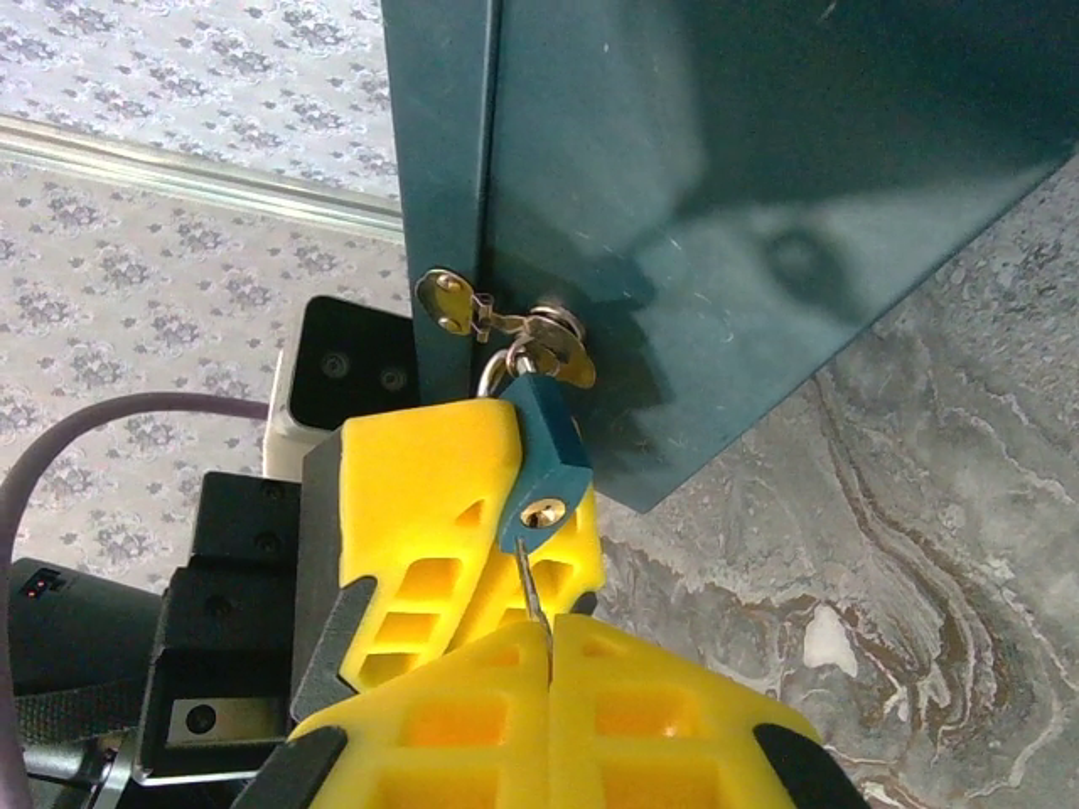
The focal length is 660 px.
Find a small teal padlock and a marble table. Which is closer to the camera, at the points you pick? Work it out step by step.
Small teal padlock: pixel (543, 442), depth ≈ 11.2 cm
Marble table: pixel (911, 557), depth ≈ 15.9 cm
Depths: 11.2 < 15.9
Answer: small teal padlock
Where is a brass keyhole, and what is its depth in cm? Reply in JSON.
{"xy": [542, 511], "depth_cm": 11.8}
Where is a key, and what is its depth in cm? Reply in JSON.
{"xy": [530, 585], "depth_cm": 12.0}
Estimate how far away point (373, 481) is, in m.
0.119
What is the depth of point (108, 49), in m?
0.600
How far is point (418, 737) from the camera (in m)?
0.072
